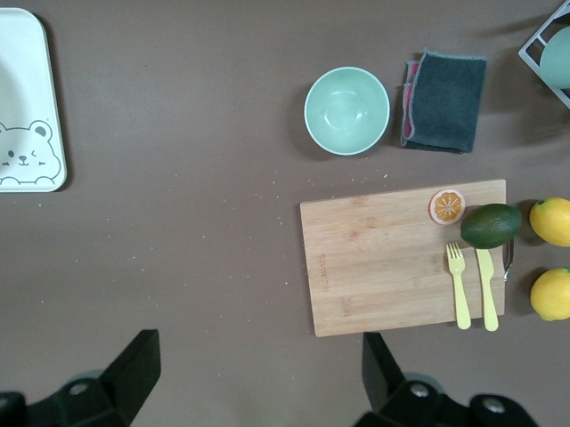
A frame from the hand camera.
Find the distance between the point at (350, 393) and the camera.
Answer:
63.7 cm
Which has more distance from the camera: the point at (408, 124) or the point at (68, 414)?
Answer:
the point at (408, 124)
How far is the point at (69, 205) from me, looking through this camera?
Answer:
56.9 cm
